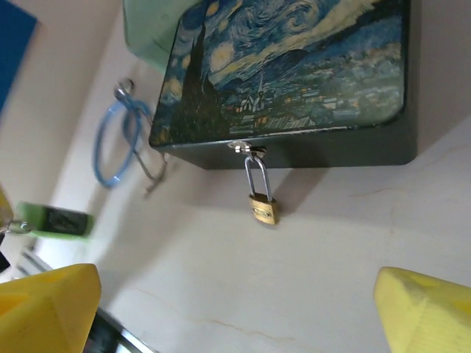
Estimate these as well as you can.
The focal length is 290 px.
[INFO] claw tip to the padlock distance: 18 centimeters.
